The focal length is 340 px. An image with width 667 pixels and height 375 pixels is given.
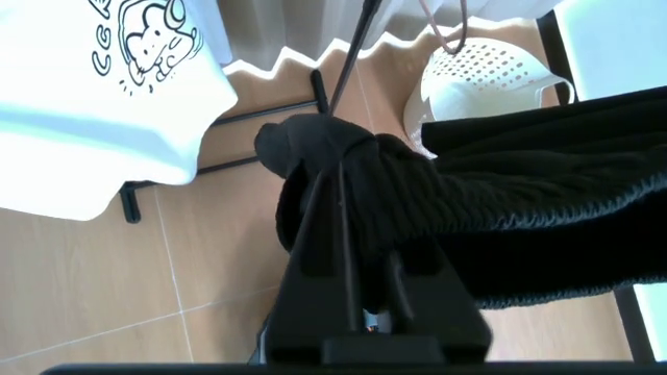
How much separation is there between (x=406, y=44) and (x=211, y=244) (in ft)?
3.602

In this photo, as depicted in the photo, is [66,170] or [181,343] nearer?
[66,170]

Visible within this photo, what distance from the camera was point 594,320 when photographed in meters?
1.383

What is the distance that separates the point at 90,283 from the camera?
116.2 cm

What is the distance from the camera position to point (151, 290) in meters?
1.183

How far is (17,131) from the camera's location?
30.7 cm

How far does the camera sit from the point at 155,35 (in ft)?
1.781

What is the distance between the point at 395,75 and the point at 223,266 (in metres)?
0.988

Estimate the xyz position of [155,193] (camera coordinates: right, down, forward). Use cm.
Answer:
(-62.6, 2.3, 121.9)

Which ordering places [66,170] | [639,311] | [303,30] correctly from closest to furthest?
[66,170]
[303,30]
[639,311]

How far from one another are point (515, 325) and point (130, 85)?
149.5 cm

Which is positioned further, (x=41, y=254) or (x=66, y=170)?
(x=41, y=254)

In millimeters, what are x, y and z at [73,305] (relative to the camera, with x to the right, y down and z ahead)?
(-875, 405, 1149)

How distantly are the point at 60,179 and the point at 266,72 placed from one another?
1021 millimetres

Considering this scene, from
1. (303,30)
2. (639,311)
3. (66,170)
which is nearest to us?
(66,170)

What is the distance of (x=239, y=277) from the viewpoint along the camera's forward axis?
1.223m

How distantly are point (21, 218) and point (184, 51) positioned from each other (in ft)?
3.342

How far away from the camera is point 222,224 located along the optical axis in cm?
123.6

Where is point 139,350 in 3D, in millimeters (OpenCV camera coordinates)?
(-655, 560, 1155)

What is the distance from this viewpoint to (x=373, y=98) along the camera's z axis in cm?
135.8

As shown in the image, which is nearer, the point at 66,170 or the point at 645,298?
the point at 66,170

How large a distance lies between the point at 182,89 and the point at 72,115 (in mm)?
331

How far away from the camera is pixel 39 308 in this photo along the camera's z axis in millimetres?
1136
